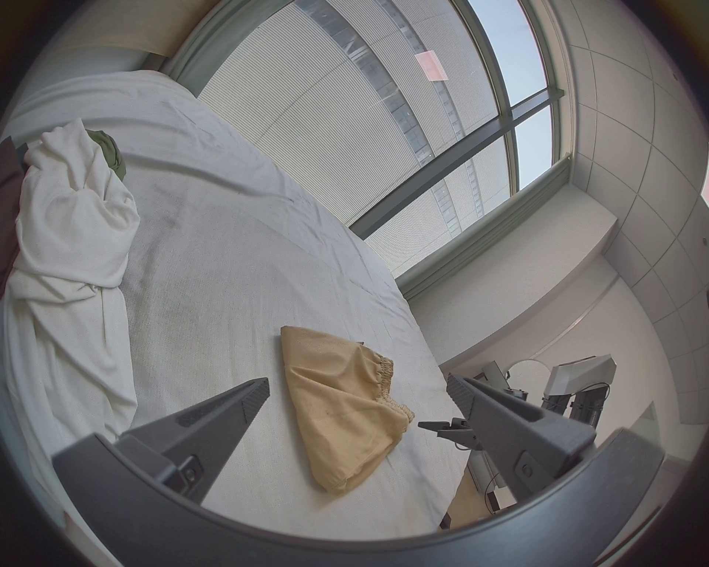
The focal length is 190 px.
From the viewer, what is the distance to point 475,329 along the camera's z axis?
5.543ft

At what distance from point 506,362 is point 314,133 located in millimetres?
2891

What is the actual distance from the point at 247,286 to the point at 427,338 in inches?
76.85

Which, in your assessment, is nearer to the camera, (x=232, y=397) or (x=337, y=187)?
(x=232, y=397)

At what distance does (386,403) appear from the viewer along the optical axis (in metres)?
0.337

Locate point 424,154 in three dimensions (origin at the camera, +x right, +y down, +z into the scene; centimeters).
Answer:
(51.5, -95.1, 118.5)

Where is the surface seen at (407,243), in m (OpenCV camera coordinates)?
(0.473, -0.364, 1.639)

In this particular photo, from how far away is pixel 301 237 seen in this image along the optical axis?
0.571 meters

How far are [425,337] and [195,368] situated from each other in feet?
6.707

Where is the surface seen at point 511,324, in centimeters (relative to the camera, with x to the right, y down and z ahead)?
(162.5, 41.4, 160.4)

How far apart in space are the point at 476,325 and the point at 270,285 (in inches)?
77.94

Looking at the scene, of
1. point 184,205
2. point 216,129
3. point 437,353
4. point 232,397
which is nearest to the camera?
point 232,397

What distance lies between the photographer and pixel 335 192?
1.214m

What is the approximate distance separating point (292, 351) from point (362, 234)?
1.260 meters

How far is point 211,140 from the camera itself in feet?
1.411

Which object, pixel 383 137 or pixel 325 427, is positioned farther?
pixel 383 137

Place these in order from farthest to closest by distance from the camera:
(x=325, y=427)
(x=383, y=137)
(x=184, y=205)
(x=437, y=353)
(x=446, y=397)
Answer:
(x=437, y=353)
(x=383, y=137)
(x=446, y=397)
(x=184, y=205)
(x=325, y=427)

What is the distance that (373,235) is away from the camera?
149.6cm

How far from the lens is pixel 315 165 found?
104.5 cm

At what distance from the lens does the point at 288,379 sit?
234 millimetres

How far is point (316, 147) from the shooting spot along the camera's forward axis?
3.177ft

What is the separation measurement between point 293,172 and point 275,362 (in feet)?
3.731

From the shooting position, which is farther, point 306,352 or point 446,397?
point 446,397
